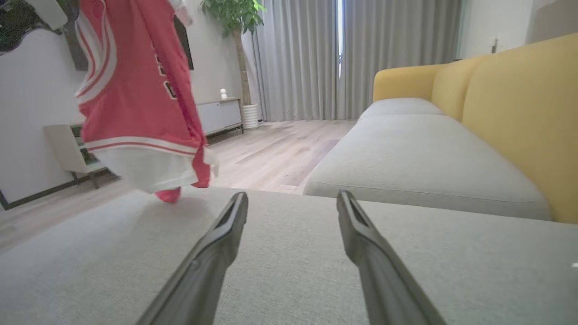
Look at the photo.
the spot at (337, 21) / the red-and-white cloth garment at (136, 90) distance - 3.66 m
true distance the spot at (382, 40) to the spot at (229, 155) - 2.63 m
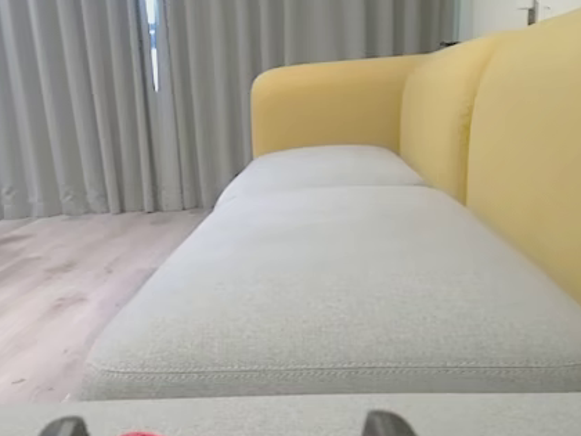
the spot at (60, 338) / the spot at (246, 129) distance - 2.19 m
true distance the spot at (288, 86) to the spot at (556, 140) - 1.97 m
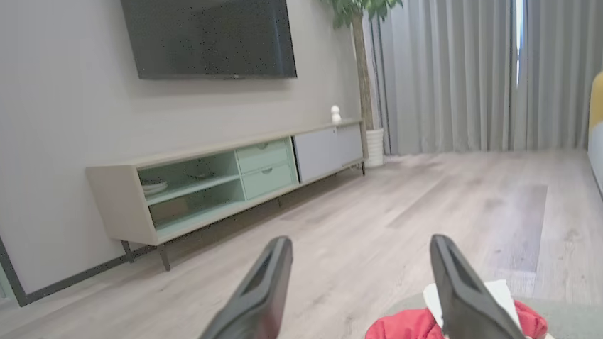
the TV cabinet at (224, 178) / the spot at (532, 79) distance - 2.90 m
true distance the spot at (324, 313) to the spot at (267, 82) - 1.94 m
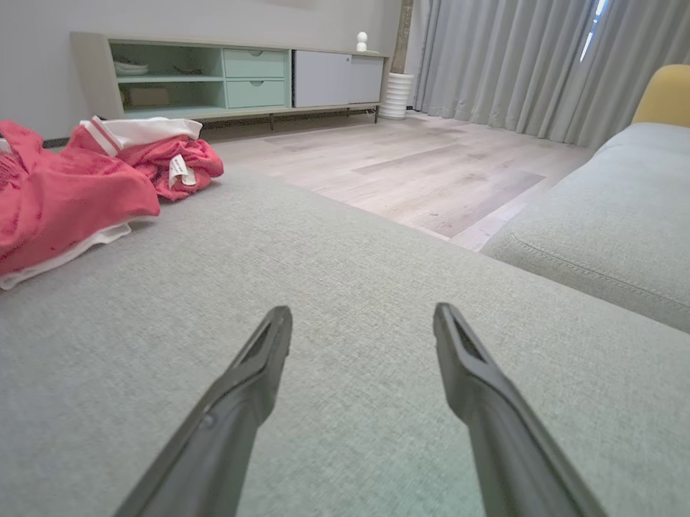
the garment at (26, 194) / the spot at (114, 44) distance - 1.94 m
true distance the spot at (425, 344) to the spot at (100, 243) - 0.27 m
